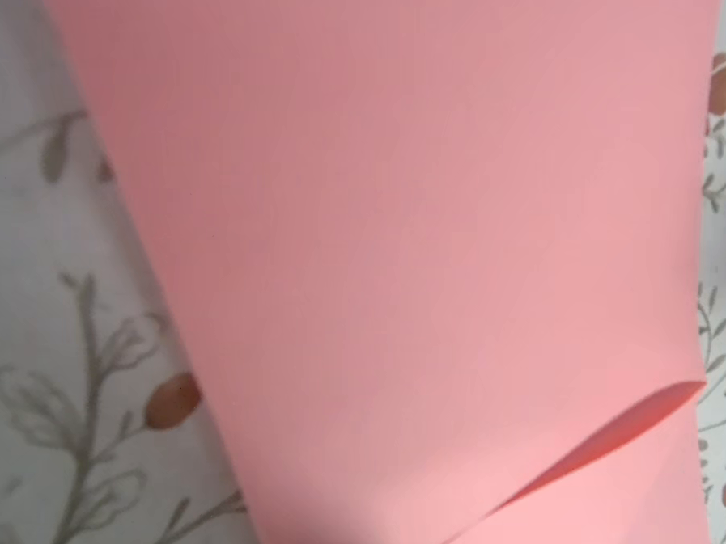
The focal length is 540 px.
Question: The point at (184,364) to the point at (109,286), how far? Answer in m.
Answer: 0.012 meters

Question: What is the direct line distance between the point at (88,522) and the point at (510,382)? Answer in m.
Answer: 0.066 meters

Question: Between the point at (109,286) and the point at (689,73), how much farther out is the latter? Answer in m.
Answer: 0.033 meters

